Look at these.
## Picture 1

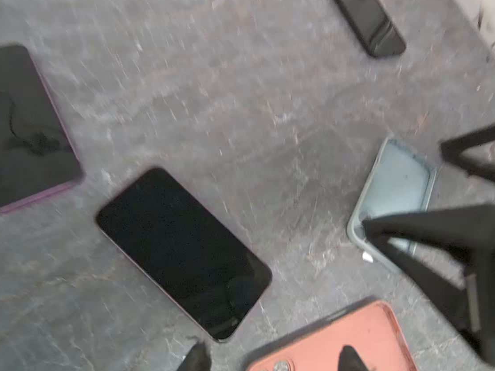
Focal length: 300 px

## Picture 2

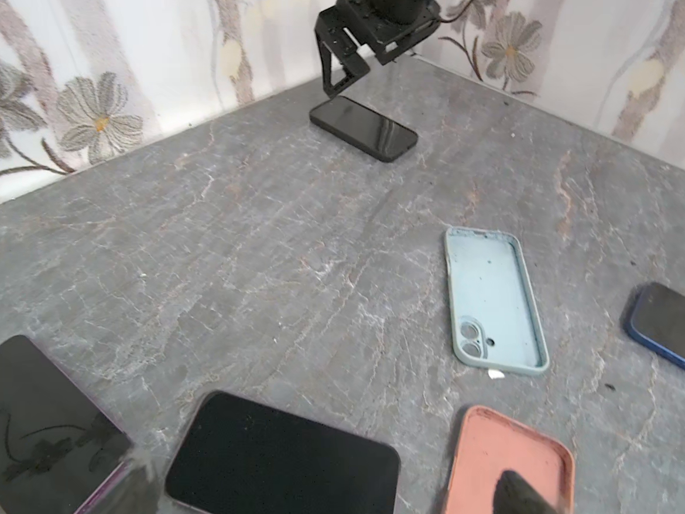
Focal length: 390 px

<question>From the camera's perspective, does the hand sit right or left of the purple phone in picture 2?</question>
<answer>Right.</answer>
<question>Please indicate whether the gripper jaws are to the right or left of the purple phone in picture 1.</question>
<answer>Right.</answer>
